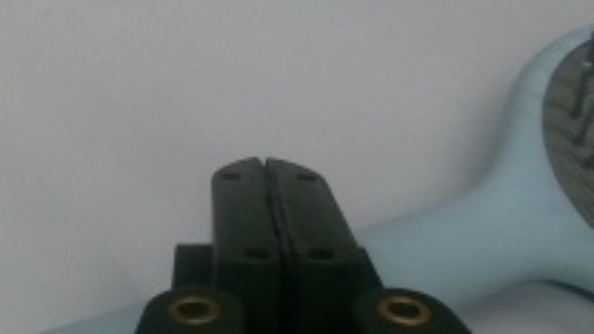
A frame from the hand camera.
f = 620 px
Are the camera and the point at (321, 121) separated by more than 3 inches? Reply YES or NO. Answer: YES
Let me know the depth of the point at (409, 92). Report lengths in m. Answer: About 0.172 meters from the camera.
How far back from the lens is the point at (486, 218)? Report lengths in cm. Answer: I'd say 14.0 centimeters.
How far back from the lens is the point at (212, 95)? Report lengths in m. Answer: The camera is 0.165 meters from the point at (212, 95).
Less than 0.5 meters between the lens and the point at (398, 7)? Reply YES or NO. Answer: YES
